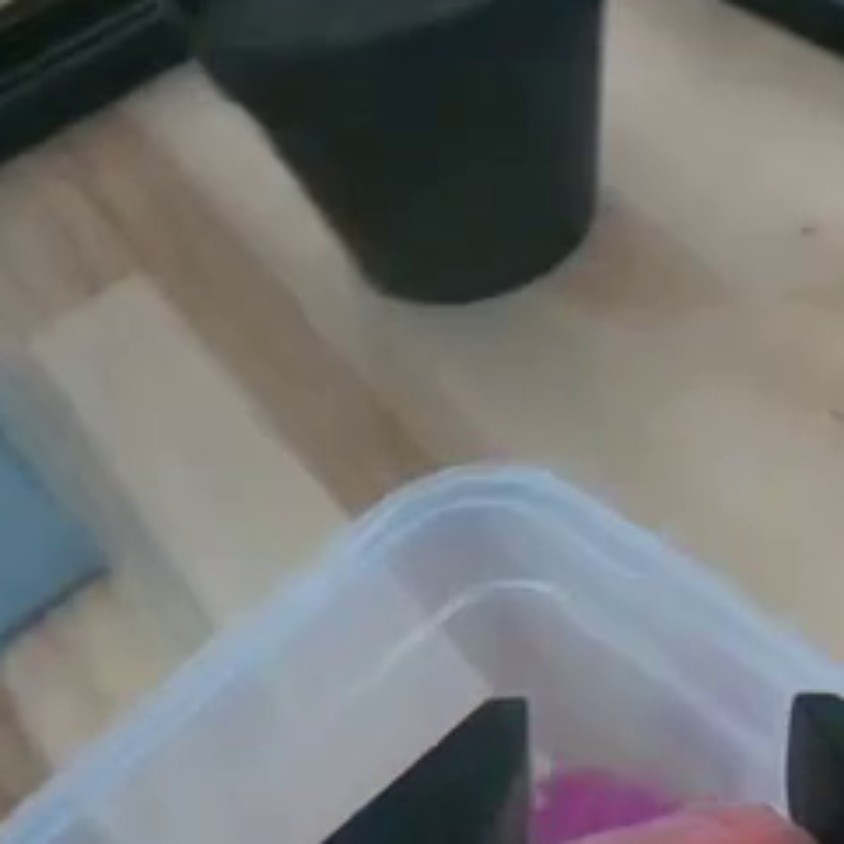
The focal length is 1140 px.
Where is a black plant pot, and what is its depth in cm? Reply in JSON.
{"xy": [390, 22], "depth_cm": 26.2}
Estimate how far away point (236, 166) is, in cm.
41.1
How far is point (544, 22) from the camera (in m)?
0.277
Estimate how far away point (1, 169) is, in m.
0.435
